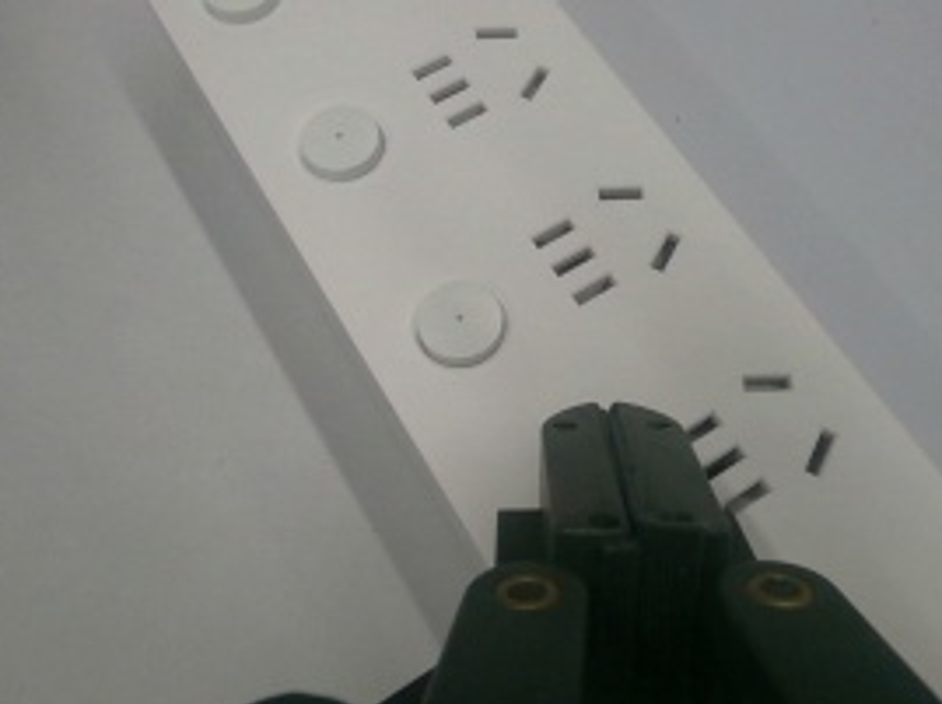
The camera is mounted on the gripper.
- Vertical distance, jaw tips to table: 4 cm.
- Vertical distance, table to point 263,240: 0 cm.
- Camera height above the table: 14 cm.
